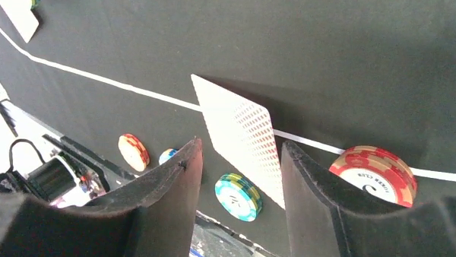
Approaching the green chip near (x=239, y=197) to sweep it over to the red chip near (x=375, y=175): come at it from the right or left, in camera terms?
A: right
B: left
B
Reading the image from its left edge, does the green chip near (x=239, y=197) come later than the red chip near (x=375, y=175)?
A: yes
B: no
B
